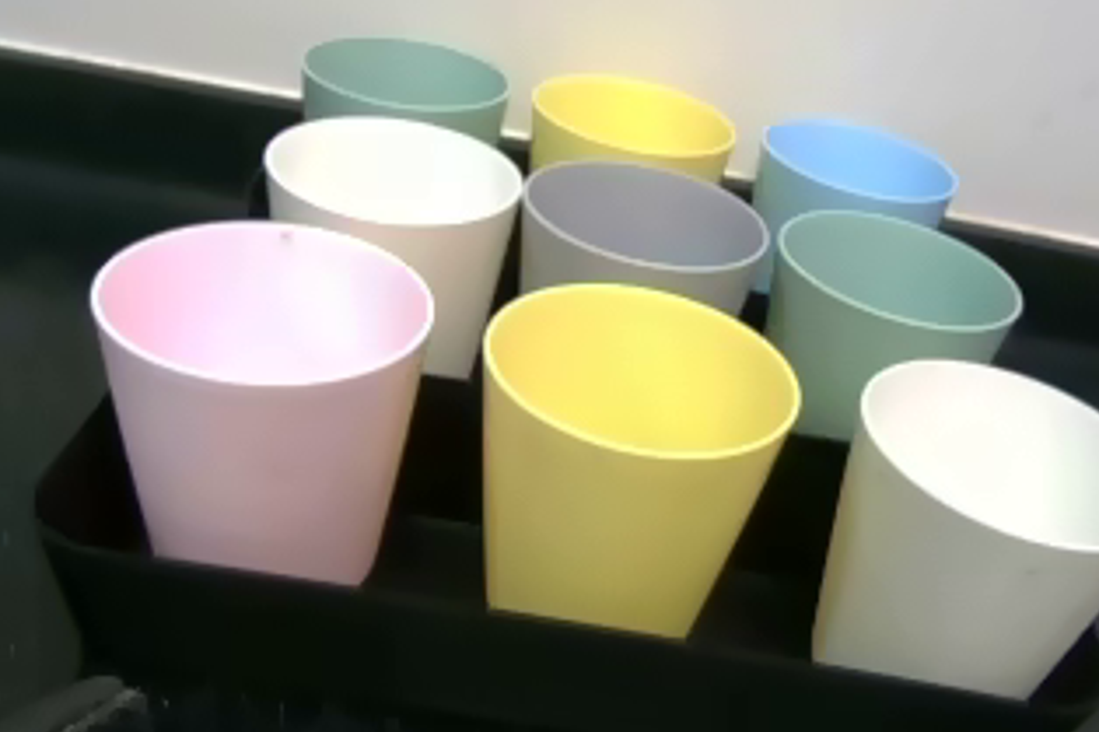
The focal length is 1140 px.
**How wide does the hand have to open to take the pink cup located at column 267, row 404?
[1] 124 mm
[2] 66 mm**
[2]

**What's the camera depth reading for the tray located at column 414, row 649?
[1] 55 mm
[2] 158 mm
[3] 93 mm
[4] 269 mm**
[4]

**Depth reading at the pink cup located at column 267, row 404?
[1] 59 mm
[2] 487 mm
[3] 119 mm
[4] 241 mm**
[4]

